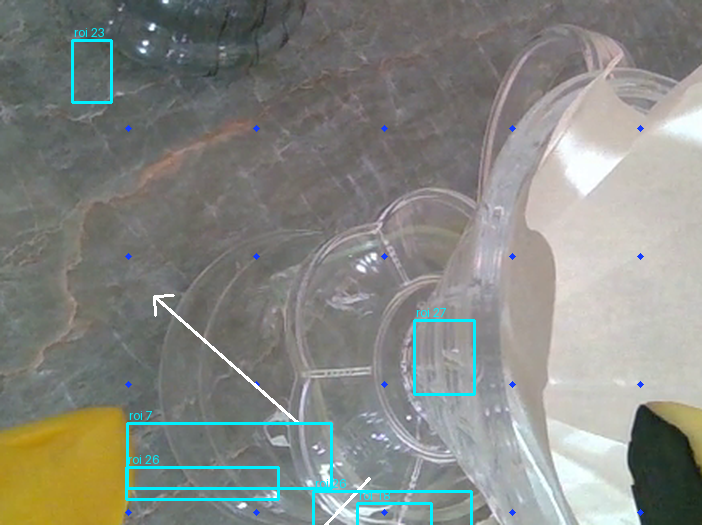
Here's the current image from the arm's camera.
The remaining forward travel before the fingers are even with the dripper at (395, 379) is 0.144 m.
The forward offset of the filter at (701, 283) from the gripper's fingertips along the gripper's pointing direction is 0.055 m.
